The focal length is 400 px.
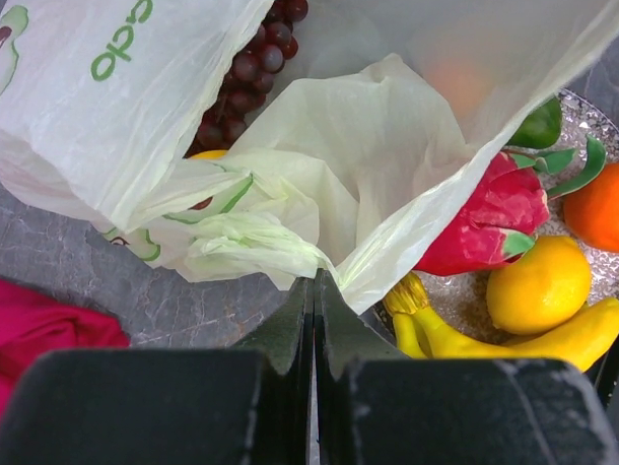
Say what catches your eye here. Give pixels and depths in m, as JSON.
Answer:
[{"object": "pale translucent plastic bag", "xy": [374, 157], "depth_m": 0.251}]

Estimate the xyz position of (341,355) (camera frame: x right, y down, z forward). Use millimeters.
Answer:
(6, 23, 76)

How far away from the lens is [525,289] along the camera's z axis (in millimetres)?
289

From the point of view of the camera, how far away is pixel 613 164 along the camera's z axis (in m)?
0.31

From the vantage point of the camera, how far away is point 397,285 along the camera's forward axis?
288 millimetres

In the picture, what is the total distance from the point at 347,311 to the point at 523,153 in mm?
268

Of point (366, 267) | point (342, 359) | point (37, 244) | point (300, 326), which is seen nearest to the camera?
point (342, 359)

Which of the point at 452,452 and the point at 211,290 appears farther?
the point at 211,290

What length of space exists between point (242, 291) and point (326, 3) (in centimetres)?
27.0

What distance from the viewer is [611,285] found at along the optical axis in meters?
0.34

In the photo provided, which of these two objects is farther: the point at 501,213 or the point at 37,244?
the point at 37,244

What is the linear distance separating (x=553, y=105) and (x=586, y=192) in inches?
2.96

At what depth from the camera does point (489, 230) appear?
25.4cm

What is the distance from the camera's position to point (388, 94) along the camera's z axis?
9.82 inches

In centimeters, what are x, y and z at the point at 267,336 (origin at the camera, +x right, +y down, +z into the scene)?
(-0.9, 2.3, 8.7)

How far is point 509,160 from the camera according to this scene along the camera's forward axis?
26.1 cm

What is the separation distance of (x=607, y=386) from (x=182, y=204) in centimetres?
40.7

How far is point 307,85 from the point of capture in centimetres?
25.5
